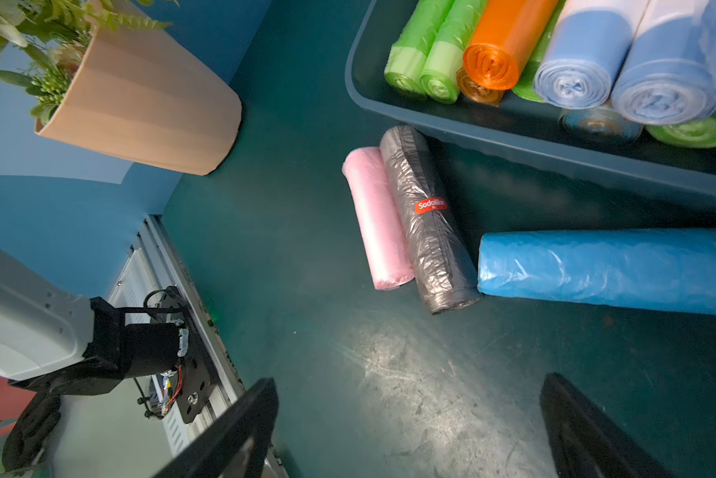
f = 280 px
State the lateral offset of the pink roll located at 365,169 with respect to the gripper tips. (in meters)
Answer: Just about 0.035 m left.
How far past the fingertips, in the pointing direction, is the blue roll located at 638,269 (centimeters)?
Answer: The blue roll located at 638,269: 7.1 cm.
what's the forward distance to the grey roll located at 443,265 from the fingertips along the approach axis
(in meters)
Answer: 0.114 m or so.
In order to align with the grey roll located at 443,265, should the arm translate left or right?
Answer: Should be right.
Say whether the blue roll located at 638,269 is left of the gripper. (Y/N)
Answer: N.
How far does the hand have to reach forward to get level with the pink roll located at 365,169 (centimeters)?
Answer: The pink roll located at 365,169 is 20.6 cm ahead.
